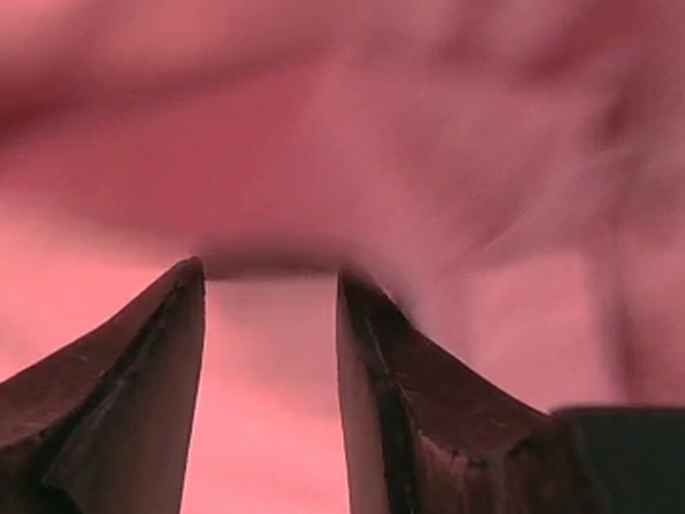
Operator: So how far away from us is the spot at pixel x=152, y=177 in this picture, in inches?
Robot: Estimated at 5.5in.
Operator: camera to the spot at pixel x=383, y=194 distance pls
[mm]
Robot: That's 142mm.
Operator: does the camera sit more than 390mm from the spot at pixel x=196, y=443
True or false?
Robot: False.
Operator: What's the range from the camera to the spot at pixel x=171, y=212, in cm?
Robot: 14.2cm from the camera.
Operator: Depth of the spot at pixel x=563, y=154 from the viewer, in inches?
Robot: Roughly 5.7in.
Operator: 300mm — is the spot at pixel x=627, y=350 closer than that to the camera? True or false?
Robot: True.
